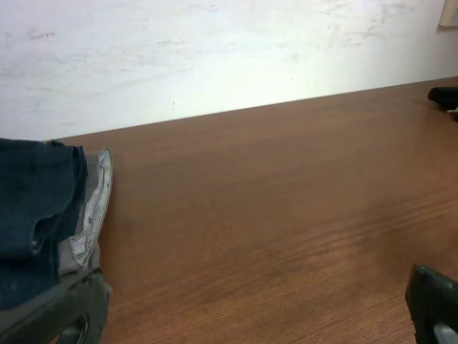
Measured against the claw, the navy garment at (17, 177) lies left.
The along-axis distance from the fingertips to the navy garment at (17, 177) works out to 8.9 inches.
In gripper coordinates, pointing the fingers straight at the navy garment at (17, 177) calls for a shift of 10.4 inches left and 3.1 inches down.
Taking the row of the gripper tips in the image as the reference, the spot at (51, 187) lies above it.
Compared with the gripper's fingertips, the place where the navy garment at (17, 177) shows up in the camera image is higher.
